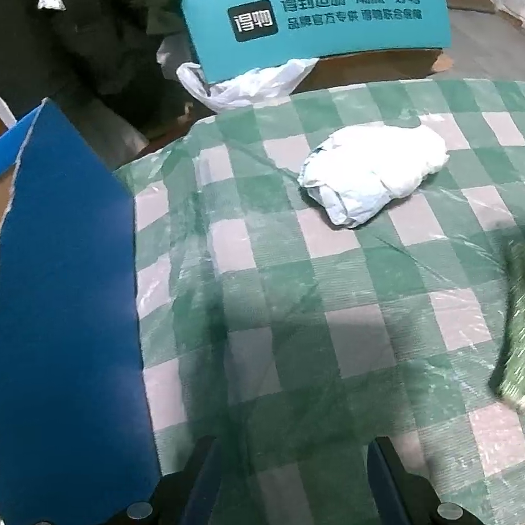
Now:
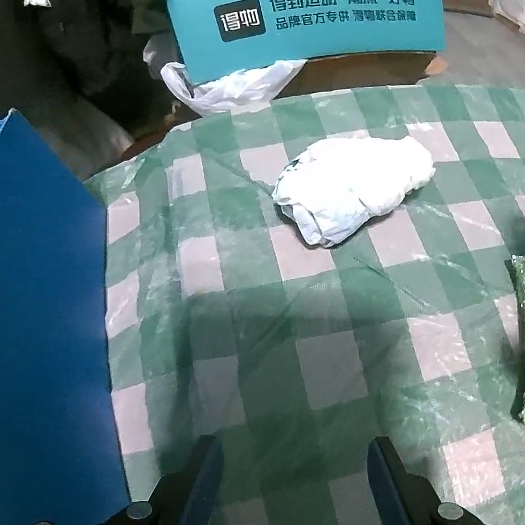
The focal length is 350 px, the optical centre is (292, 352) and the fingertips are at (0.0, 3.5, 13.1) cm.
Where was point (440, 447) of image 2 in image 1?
[466, 413]
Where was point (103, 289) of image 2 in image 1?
[133, 273]
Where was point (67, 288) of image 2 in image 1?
[100, 269]
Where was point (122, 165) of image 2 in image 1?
[147, 157]
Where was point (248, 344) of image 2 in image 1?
[281, 317]
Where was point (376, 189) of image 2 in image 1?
[395, 172]
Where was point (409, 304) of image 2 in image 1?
[430, 280]
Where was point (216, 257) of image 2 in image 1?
[247, 237]
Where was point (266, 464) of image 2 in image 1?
[301, 431]
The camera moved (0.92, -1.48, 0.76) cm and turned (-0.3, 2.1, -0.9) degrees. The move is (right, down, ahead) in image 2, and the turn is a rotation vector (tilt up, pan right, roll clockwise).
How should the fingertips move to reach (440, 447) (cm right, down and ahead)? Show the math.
In image 1: (466, 413)
Lens distortion: too large to triangulate
Depth: about 15.8 cm
Right of the camera: about 7.3 cm
Down from the camera: about 4.7 cm
Offset = (right, down, depth) - fingertips = (7.3, 4.7, 15.8) - (0.0, 3.5, 13.1) = (7.3, 1.2, 2.7) cm
If I closed now, would that point be between the fingertips? no
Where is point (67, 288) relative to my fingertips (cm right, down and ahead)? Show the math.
In image 1: (100, 269)
Lens distortion: too large to triangulate
Depth: about 15.4 cm
Right of the camera: about -11.9 cm
Down from the camera: about -3.4 cm
Offset = (right, down, depth) - fingertips = (-11.9, -3.4, 15.4) - (0.0, 3.5, 13.1) = (-11.9, -6.9, 2.3) cm
If I closed now, would that point be between the fingertips? no
